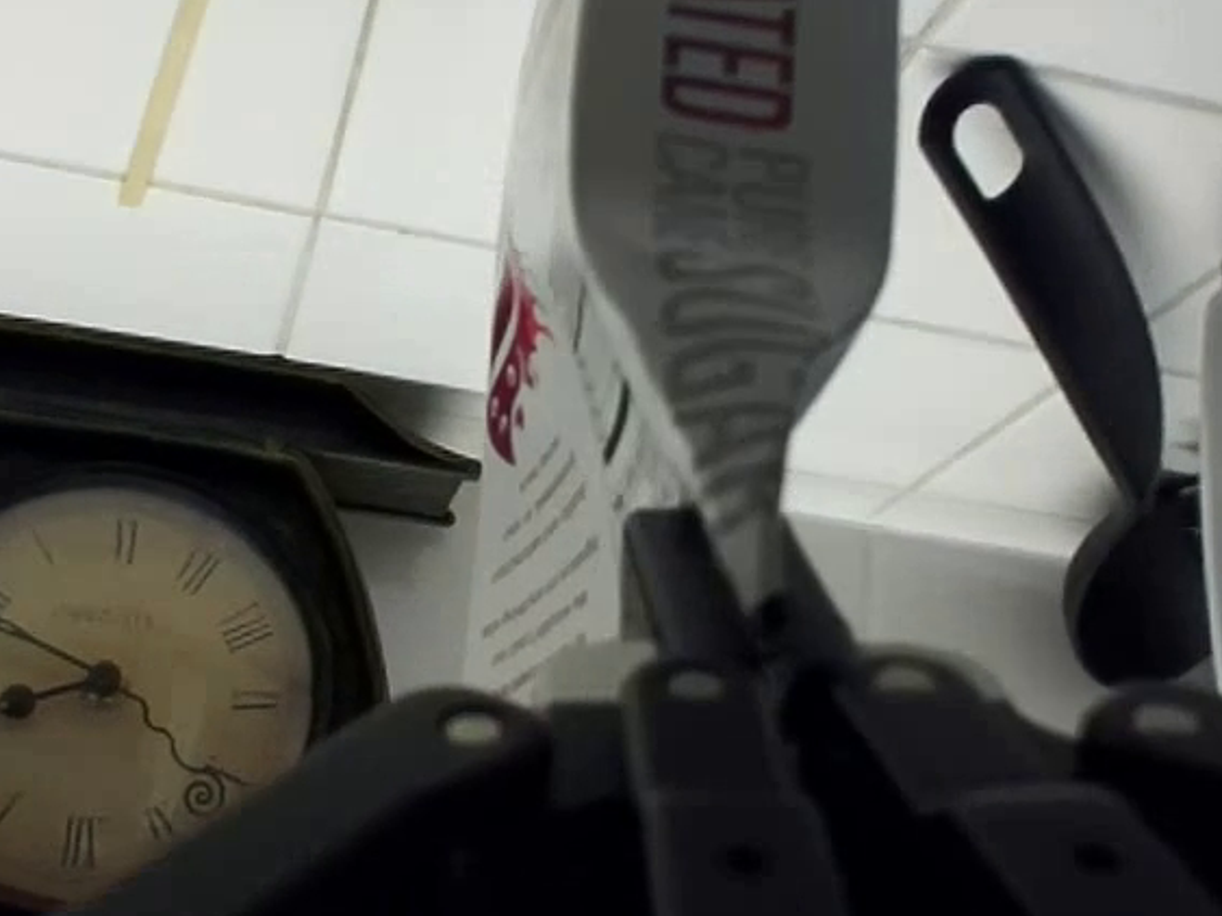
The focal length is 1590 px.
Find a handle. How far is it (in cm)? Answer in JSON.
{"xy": [1036, 226], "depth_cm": 35.0}
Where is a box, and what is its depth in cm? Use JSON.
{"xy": [699, 187], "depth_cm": 17.4}
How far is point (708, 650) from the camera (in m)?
0.136
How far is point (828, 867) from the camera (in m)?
0.097
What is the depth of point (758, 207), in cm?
17.3
